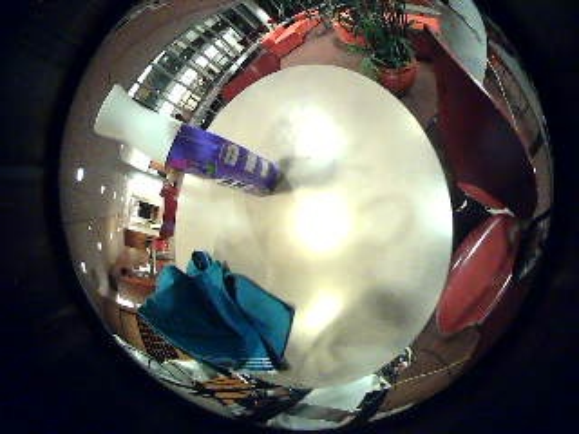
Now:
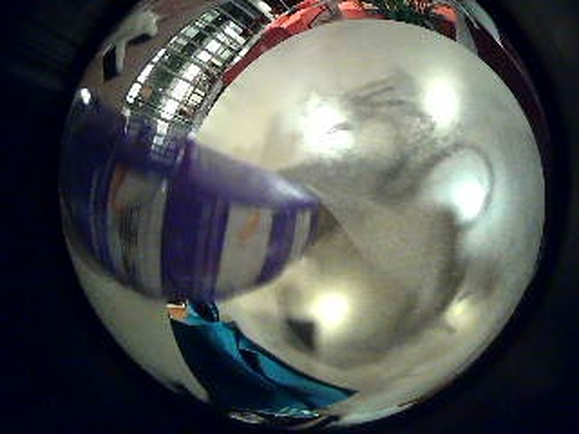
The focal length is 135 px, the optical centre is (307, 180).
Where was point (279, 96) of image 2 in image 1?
[263, 122]
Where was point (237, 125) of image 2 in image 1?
[238, 137]
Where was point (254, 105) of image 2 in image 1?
[249, 125]
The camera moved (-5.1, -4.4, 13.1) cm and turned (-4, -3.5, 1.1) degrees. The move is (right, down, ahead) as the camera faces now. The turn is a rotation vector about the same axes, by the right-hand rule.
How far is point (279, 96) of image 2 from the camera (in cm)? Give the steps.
Same point in image 1: (263, 122)
Lens distortion: too large to triangulate
Estimated depth: about 15.7 cm
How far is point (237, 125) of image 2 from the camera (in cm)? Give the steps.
Same point in image 1: (238, 137)
Lens distortion: too large to triangulate
Estimated depth: about 20.4 cm
